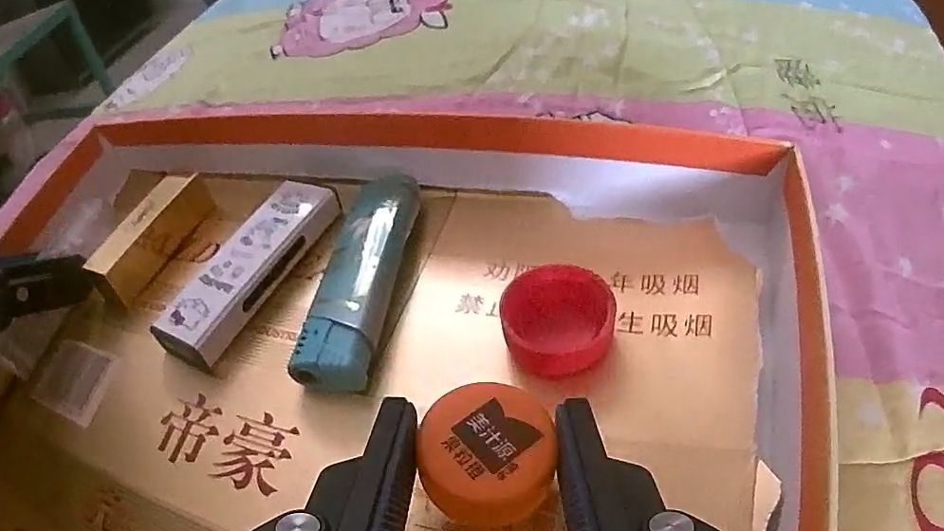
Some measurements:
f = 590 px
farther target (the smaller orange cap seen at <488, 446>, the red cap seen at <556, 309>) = the red cap
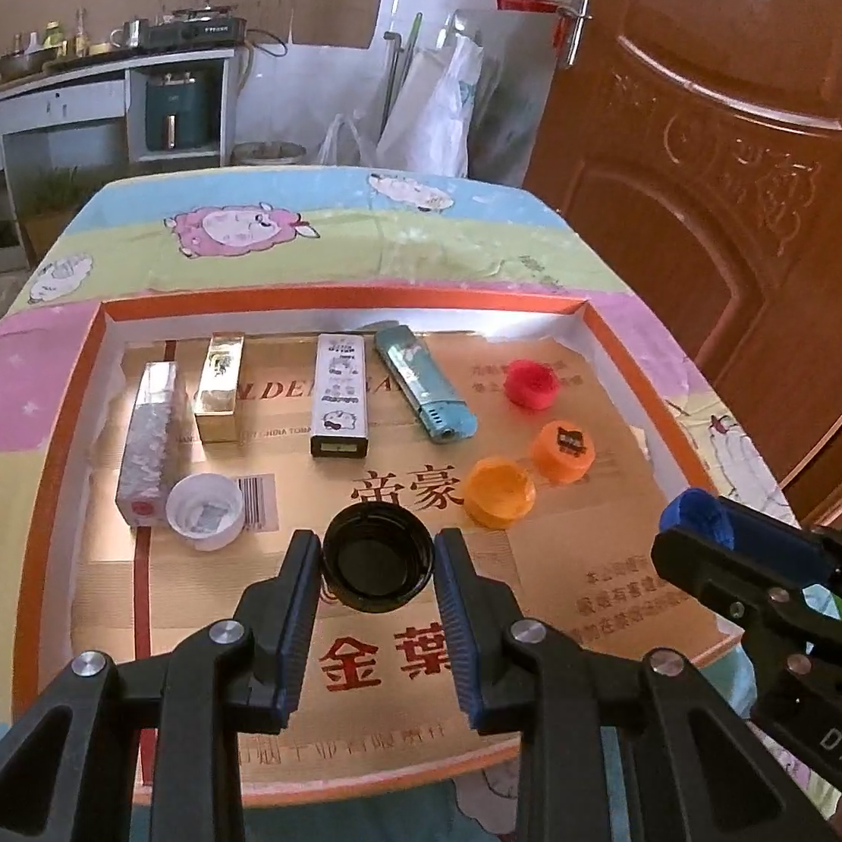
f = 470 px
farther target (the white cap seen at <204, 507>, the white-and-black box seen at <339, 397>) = the white-and-black box
